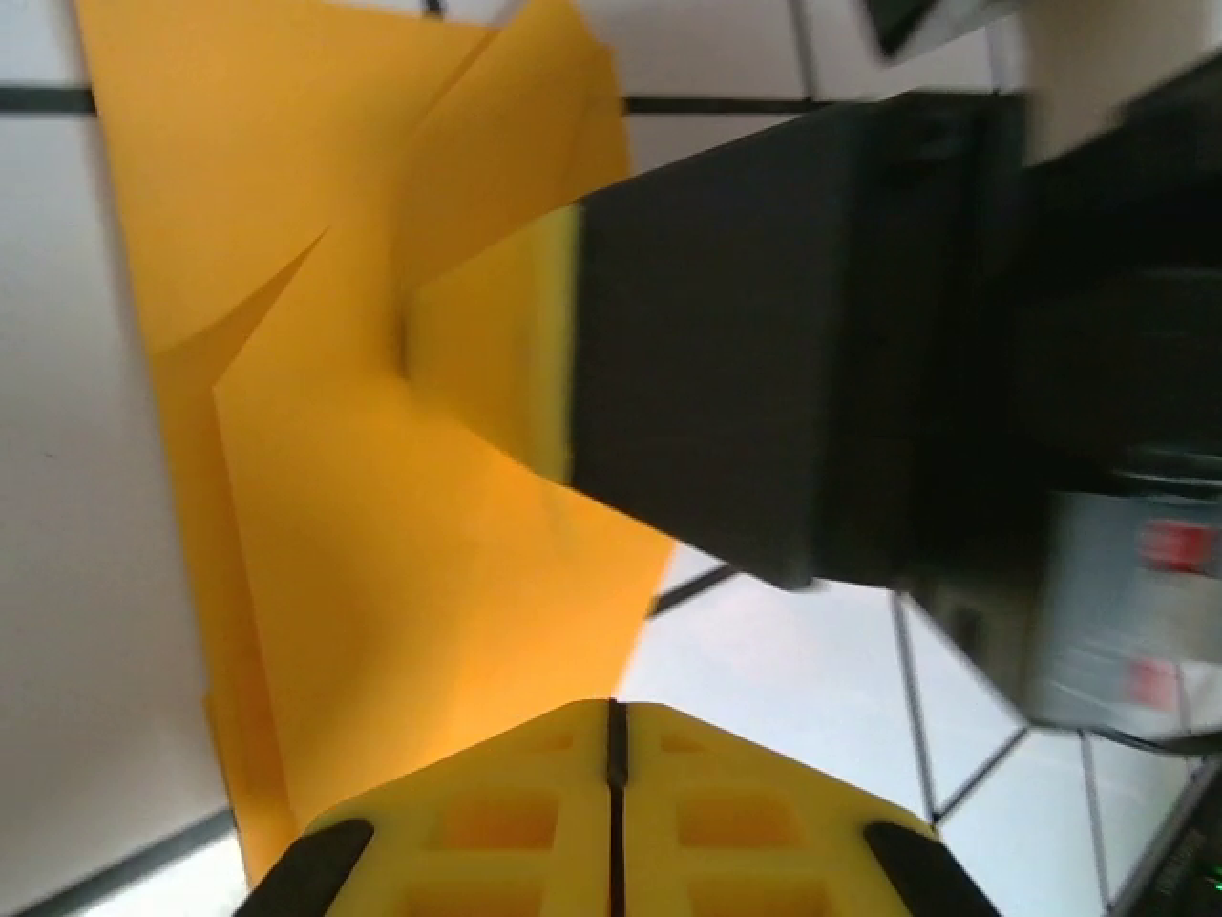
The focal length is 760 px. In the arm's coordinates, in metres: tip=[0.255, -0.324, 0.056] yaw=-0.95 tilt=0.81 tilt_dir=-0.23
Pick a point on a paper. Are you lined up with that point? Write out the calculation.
Paper: at (380, 533)
Going straight down, the gripper lands at: (456, 671)
Error right in the image ≈ -0.014 m
Error up in the image ≈ 0.023 m
Image right, in the arm's axes = (cos(yaw), sin(yaw)) = (cos(-0.95), sin(-0.95)) = (0.582, -0.813)
Image up, in the arm's axes = (-sin(yaw), cos(yaw)) = (0.813, 0.582)
Move = error right * image right + error up * image up = -0.014 * (0.582, -0.813) + 0.023 * (0.813, 0.582) = (0.011, 0.025) m
Goal = tip + move = (0.255, -0.324) + (0.011, 0.025) = (0.266, -0.299) m
Length of the move = sqrt(0.011^2 + 0.025^2) = 0.027 m
Lined up (within 0.02 m)? 0.027 >= 0.02, so no
